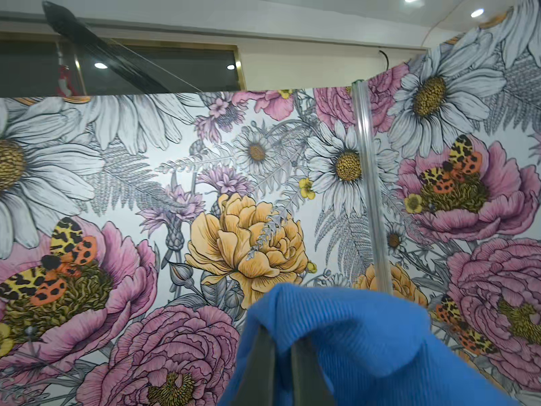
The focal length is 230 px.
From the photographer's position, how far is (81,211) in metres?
0.488

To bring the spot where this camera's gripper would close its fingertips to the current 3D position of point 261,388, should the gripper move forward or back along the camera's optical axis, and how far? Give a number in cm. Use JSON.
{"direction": "back", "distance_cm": 3.5}

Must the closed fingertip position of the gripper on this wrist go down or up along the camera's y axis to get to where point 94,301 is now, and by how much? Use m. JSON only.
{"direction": "down", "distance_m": 0.141}

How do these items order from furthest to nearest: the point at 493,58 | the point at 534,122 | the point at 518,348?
the point at 518,348 → the point at 493,58 → the point at 534,122

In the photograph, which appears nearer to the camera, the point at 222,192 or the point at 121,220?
the point at 121,220

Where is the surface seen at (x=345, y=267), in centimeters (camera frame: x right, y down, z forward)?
(25.7, 20.5, 77.5)

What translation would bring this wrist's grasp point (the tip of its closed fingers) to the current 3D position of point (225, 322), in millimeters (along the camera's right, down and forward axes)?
(-121, 241, 512)

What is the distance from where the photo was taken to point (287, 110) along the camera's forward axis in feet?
2.181

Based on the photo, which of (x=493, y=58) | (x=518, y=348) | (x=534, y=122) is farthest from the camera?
(x=518, y=348)

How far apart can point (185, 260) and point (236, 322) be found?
8.33 inches

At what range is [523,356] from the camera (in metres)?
0.526

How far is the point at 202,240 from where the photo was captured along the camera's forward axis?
0.579 m

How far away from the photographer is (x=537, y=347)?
0.500 m

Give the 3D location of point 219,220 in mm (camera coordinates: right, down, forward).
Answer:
(-130, 41, 594)

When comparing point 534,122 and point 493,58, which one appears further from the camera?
point 493,58

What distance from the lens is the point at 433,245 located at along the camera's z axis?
65.6 cm

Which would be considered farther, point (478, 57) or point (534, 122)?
point (478, 57)

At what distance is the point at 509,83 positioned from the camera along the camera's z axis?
442 mm

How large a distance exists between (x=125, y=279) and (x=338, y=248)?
592 millimetres

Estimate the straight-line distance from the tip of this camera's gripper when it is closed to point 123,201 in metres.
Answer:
0.531

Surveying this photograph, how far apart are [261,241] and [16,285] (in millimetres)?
484

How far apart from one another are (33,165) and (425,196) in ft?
3.067

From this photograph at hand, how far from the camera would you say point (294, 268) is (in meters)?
0.689

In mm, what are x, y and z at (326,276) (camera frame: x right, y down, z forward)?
(185, 223, 742)

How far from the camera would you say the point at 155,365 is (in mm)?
541

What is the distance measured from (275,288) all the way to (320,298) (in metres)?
0.020

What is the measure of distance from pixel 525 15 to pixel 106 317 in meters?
1.008
